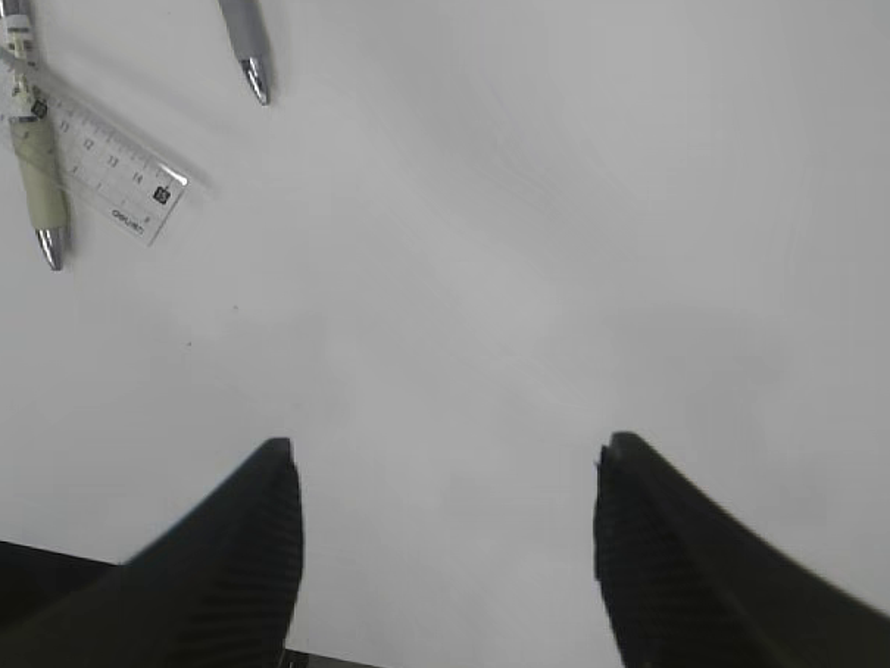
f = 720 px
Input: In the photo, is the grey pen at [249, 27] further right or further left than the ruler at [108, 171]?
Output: Right.
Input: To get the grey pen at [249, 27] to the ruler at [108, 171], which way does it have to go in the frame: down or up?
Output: Down.
